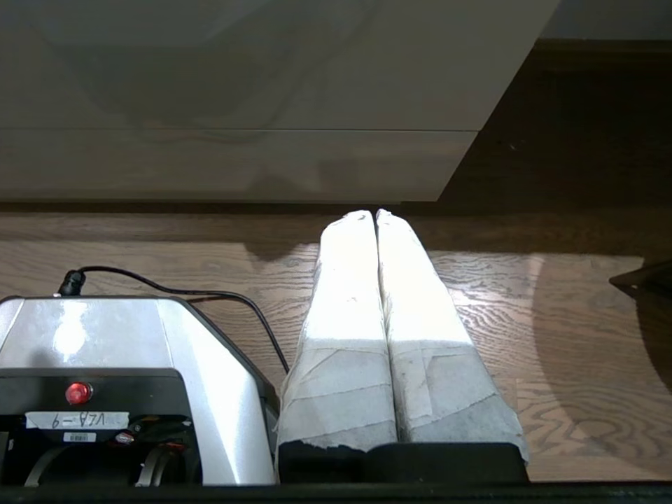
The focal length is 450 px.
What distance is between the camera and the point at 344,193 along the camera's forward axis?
73.5 centimetres

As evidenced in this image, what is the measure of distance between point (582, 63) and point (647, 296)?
45.9 centimetres

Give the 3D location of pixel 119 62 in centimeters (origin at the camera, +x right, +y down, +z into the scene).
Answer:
(-21.1, -18.5, 44.0)

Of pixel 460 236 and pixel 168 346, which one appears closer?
pixel 168 346

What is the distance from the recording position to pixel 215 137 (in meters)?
0.577

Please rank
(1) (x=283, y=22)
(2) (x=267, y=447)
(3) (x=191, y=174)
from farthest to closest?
(3) (x=191, y=174), (2) (x=267, y=447), (1) (x=283, y=22)

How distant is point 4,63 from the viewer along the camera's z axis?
0.441 meters

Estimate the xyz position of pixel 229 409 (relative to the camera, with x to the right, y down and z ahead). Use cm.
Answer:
(-12.2, 18.3, 52.3)

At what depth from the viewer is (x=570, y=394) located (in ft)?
2.358

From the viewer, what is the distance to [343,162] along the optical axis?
643 millimetres

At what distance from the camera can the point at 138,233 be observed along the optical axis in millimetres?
820

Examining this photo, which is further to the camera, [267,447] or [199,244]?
[199,244]

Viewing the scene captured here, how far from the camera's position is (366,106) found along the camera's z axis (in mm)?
507

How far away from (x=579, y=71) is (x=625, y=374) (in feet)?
1.892

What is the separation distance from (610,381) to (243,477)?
594 millimetres

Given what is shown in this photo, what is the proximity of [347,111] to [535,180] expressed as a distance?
1.509 ft

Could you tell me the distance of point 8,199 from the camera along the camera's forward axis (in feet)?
2.499

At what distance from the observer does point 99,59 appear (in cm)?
43.4

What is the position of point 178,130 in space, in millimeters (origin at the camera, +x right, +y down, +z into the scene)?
(-195, -151, 562)

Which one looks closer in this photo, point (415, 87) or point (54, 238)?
point (415, 87)

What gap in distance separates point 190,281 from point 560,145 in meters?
0.718

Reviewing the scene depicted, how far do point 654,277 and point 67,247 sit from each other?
3.280ft

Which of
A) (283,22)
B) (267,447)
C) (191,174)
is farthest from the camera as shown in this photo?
(191,174)
